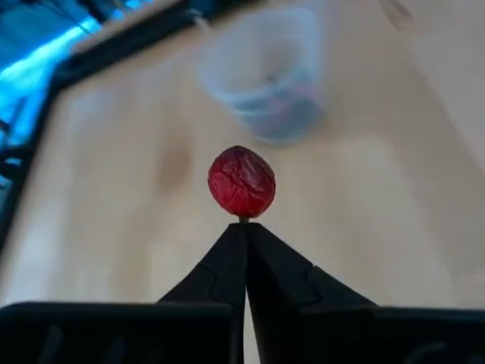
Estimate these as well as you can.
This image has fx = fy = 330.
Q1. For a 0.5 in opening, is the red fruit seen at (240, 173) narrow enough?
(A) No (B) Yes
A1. A

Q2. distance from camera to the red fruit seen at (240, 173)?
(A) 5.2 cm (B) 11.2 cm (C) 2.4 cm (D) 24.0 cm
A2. B

